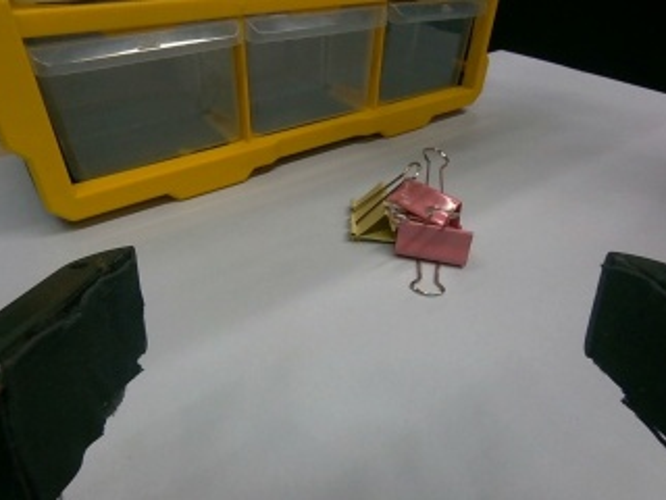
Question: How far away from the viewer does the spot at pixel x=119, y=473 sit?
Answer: It's about 6.2 in away.

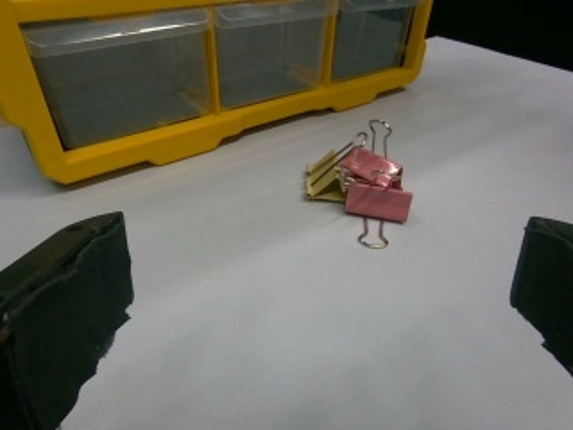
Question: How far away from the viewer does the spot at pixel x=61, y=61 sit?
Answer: It's about 9.4 in away.

